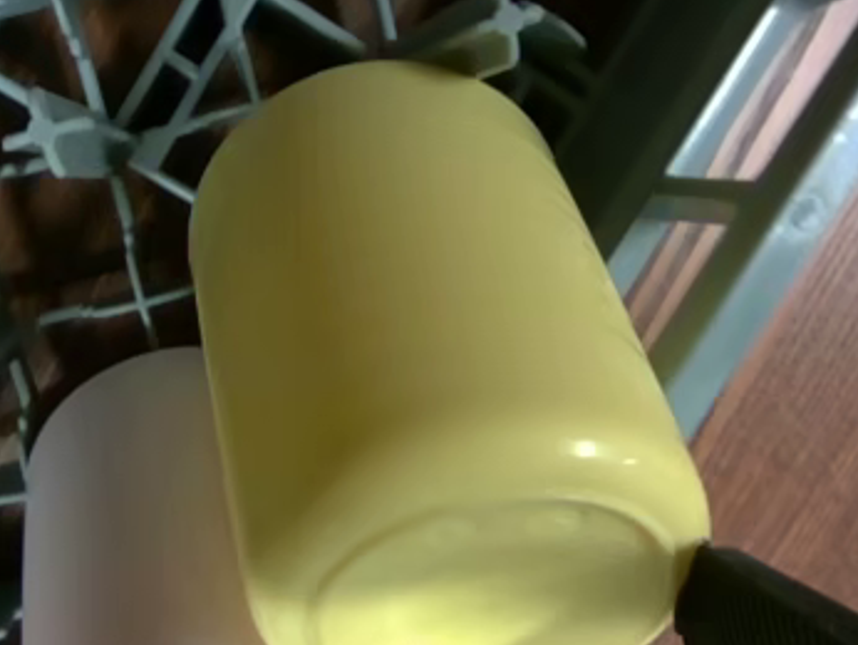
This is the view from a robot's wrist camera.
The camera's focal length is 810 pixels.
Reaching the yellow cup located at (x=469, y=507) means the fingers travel 1.8 centimetres right, 1.2 centimetres up and 0.2 centimetres back.
